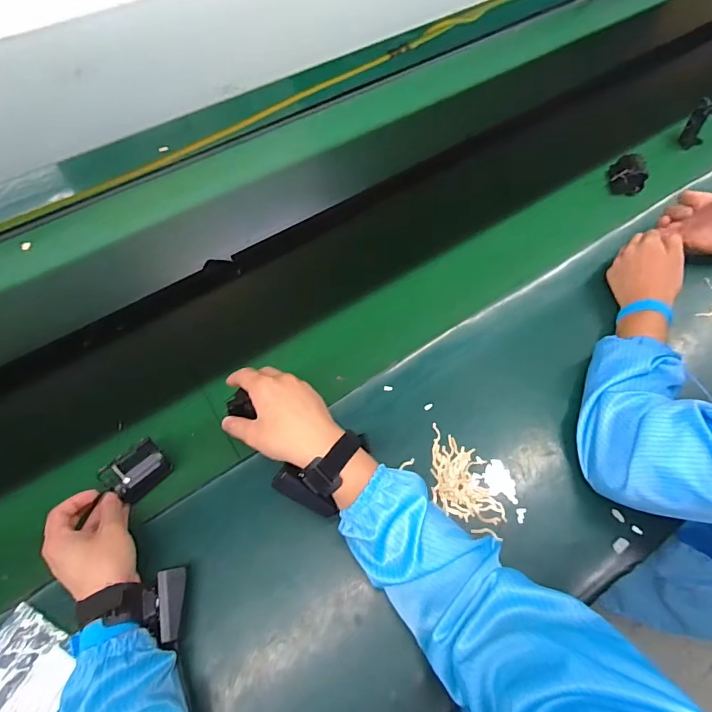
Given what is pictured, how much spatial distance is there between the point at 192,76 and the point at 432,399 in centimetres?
50.0

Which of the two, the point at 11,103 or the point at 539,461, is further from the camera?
the point at 539,461

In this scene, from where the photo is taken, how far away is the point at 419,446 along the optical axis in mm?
555

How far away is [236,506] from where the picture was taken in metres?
0.516

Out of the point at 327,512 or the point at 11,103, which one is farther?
the point at 327,512

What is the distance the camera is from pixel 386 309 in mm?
733

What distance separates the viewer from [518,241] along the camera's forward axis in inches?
31.87

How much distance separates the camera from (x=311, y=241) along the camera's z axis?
2.486 feet

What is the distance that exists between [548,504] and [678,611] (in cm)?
49.6

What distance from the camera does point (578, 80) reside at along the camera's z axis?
1042mm

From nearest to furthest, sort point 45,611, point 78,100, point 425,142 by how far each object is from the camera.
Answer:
point 78,100 < point 45,611 < point 425,142

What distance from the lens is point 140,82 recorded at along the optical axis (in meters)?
0.466

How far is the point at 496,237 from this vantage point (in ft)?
2.641

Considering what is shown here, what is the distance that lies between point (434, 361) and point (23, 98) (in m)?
0.497

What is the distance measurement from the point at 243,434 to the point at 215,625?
0.682ft

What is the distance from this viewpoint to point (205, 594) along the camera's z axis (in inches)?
18.46

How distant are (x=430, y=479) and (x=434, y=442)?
0.048 metres

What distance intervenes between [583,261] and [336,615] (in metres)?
0.615

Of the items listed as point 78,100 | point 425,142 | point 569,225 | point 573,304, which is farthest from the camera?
point 425,142

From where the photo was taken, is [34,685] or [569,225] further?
[569,225]

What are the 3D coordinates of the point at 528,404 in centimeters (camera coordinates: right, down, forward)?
(23.3, 6.6, 58.0)

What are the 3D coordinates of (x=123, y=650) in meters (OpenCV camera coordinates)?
(-0.213, 0.269, 0.392)

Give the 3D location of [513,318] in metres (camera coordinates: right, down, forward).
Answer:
(0.228, -0.054, 0.620)
